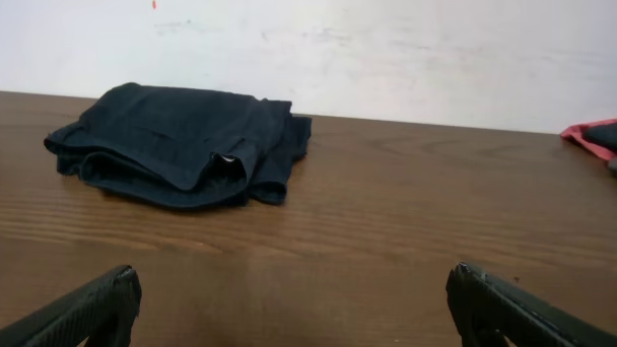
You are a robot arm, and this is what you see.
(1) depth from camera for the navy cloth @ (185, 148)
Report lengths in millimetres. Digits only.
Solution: 415
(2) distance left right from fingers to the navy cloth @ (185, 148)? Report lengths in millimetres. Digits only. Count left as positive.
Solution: 138
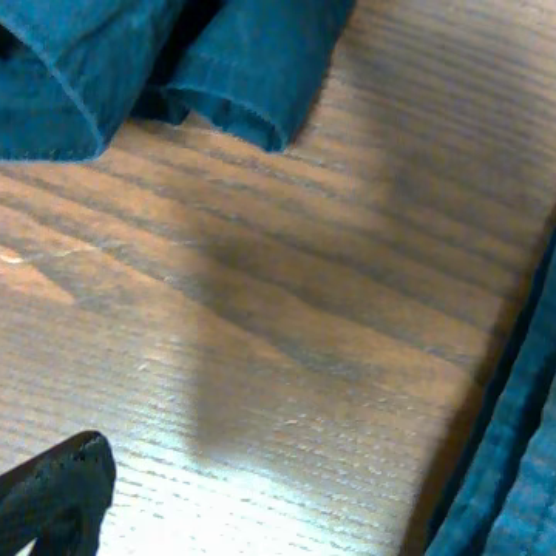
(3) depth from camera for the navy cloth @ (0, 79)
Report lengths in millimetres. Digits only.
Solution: 147
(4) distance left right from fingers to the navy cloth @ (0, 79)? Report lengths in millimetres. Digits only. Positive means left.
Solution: 103
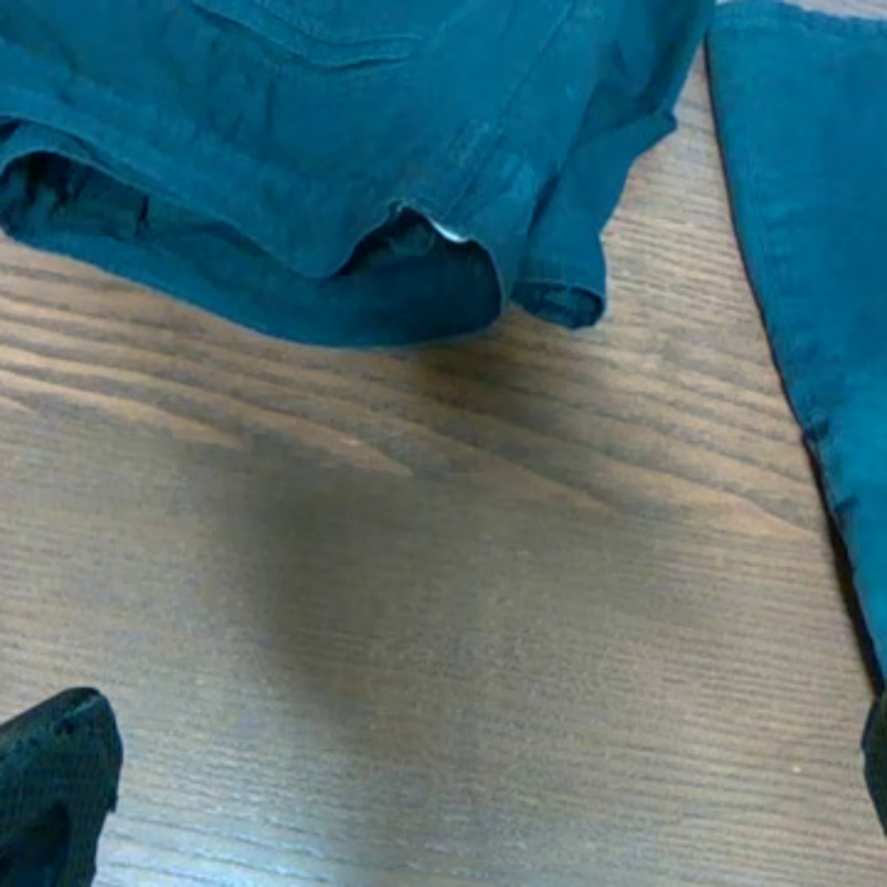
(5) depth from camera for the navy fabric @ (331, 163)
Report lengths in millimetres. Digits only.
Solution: 305
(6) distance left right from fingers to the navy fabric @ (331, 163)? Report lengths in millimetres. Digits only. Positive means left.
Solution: 62
